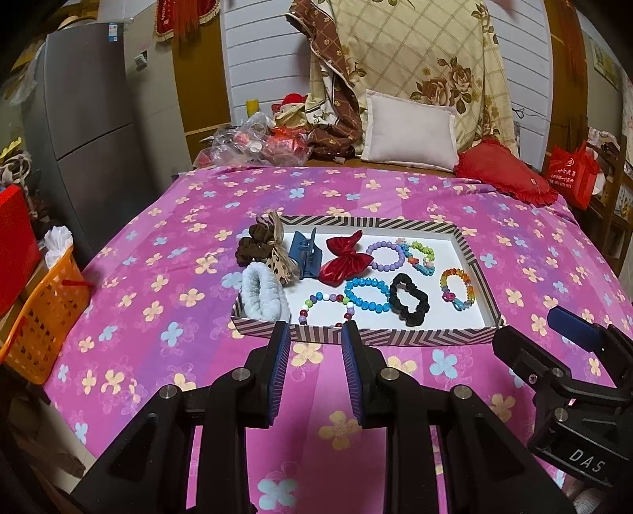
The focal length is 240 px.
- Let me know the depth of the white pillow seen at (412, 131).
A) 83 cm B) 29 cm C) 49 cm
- A
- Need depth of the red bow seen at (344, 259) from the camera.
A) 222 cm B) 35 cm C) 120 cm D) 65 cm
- B
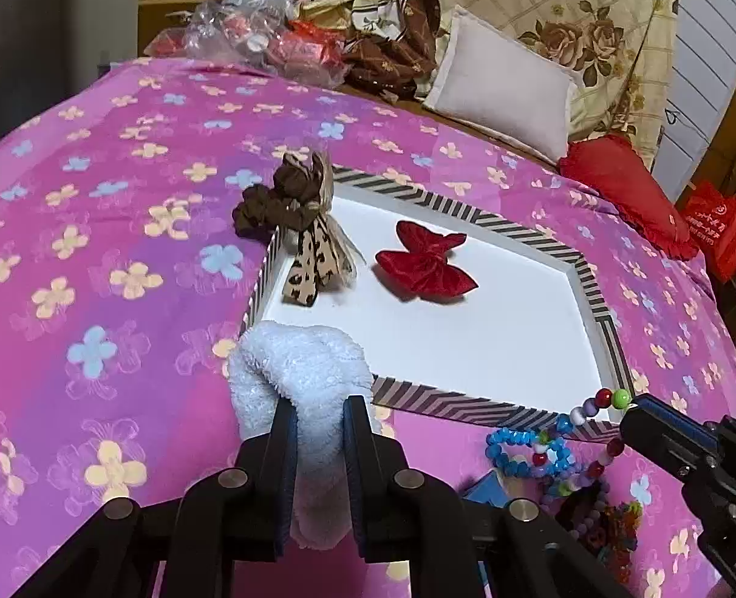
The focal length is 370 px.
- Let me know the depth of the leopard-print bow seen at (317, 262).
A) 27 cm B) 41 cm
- A
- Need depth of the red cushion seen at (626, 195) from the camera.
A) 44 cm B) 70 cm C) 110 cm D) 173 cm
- B
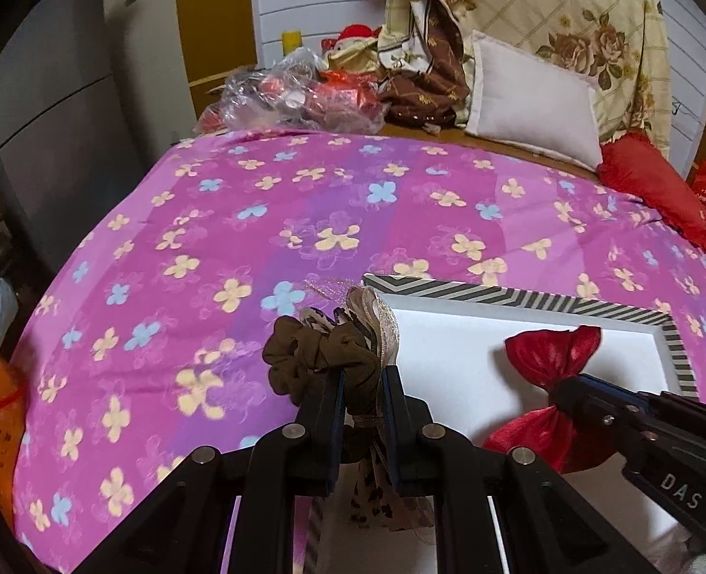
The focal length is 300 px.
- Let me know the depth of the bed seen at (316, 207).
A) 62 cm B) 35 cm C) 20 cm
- B
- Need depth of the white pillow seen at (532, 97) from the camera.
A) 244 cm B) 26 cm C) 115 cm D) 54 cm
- D
